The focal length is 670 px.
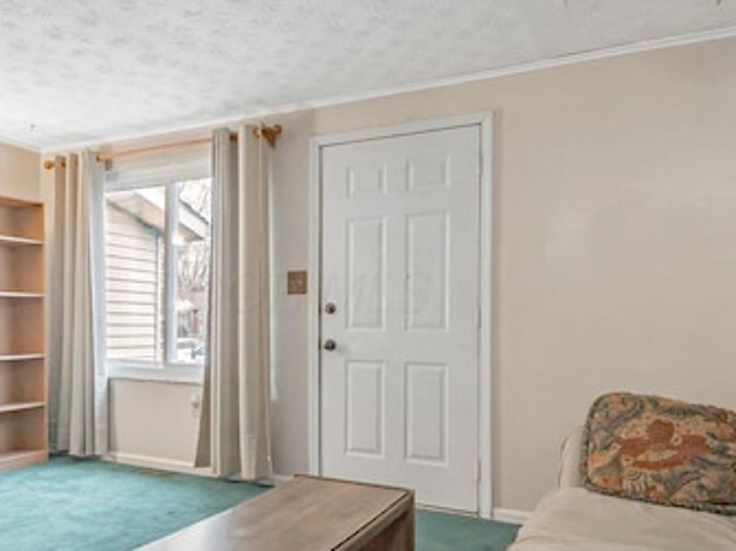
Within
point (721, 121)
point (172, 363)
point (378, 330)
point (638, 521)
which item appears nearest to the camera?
point (638, 521)

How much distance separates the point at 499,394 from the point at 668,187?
1.26 m

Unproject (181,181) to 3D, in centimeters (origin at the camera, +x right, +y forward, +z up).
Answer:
(-130, 451, 65)

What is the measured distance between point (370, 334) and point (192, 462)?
1.55m

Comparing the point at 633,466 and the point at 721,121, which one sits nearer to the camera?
the point at 633,466

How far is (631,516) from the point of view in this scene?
2.08 meters

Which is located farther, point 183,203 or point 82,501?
point 183,203

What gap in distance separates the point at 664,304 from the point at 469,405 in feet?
3.43

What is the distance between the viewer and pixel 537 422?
11.4 ft

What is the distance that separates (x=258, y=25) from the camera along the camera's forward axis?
2.94m

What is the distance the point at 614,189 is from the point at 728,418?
134 centimetres

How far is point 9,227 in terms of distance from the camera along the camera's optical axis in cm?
456

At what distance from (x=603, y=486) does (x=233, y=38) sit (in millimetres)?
2404

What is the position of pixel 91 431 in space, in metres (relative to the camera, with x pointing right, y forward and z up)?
(-1.98, 4.53, -1.11)

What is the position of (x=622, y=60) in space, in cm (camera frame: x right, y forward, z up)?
(120, 340, 103)

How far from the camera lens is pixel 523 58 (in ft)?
11.4

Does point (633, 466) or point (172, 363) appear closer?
point (633, 466)

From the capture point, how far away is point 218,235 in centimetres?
412

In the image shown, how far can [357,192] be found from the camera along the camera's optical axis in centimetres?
390

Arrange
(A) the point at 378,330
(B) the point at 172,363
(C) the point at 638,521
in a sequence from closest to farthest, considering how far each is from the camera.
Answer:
(C) the point at 638,521 → (A) the point at 378,330 → (B) the point at 172,363

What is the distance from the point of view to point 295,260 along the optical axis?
406 centimetres

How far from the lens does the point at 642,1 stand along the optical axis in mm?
2891

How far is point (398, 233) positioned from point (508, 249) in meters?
0.60
